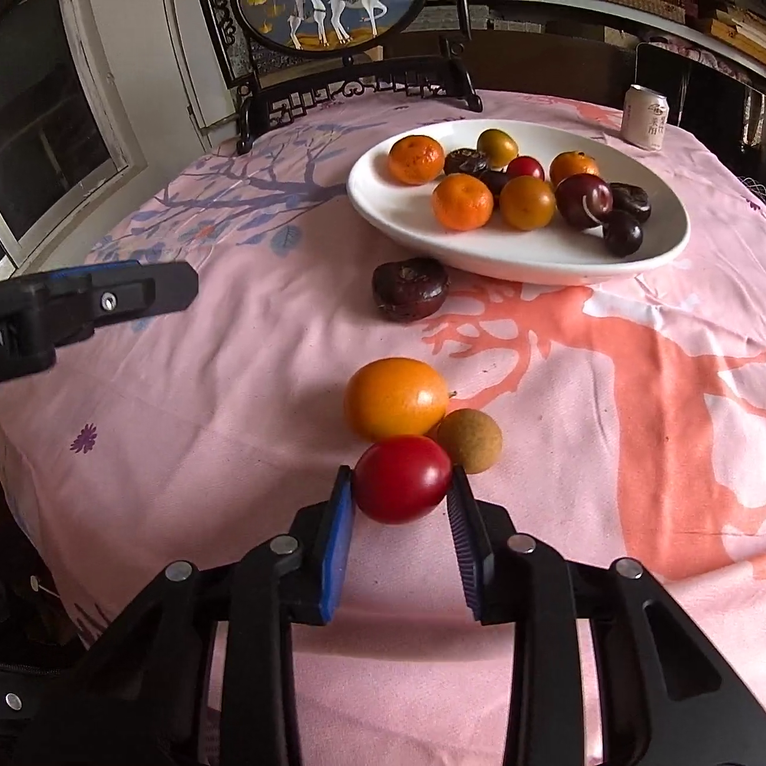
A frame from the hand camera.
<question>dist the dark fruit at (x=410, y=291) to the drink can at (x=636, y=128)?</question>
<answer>around 45.2 cm</answer>
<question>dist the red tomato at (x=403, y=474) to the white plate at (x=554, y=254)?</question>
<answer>around 17.0 cm</answer>
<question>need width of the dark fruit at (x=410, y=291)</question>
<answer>around 3.9 cm</answer>
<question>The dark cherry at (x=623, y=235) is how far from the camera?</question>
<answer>around 17.9 cm</answer>
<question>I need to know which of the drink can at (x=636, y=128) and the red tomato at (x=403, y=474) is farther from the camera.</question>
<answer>the drink can</answer>
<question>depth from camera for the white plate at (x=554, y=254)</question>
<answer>around 20.0 cm</answer>
